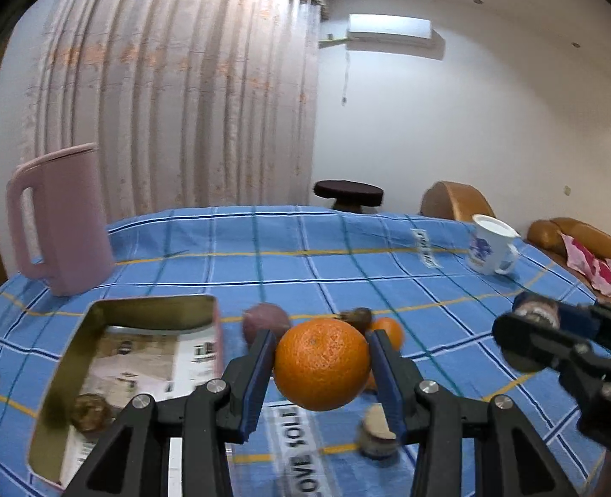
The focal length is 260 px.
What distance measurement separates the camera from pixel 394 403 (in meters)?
0.071

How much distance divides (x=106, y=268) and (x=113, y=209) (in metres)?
0.747

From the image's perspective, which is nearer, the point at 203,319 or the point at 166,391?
the point at 166,391

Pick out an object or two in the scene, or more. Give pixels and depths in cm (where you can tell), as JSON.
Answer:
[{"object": "pink jug", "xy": [63, 218]}, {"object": "white mug", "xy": [490, 245], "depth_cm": 40.2}, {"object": "open tin", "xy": [146, 311], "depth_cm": 22.9}, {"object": "woven blue checked cloth", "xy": [274, 268], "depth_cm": 39.1}, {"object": "large orange", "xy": [321, 365], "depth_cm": 10.2}]

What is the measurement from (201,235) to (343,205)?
1.896 metres

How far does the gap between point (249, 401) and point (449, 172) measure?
275.5cm

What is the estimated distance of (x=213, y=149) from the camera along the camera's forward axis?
133.1cm

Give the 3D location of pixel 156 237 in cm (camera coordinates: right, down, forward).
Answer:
(-26.6, -2.4, 41.4)

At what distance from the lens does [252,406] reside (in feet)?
0.241

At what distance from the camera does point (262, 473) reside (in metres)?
0.124

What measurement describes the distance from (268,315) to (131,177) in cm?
108.7

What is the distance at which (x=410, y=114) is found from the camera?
2.199m

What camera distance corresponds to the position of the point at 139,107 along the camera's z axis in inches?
33.45

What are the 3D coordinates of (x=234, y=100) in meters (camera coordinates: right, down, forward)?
(-0.434, -0.900, 1.366)

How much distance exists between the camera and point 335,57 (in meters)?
2.180

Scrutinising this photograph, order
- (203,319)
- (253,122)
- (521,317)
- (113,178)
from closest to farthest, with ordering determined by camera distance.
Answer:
(521,317)
(203,319)
(113,178)
(253,122)

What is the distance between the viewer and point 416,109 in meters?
2.157

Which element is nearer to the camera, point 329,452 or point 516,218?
point 329,452
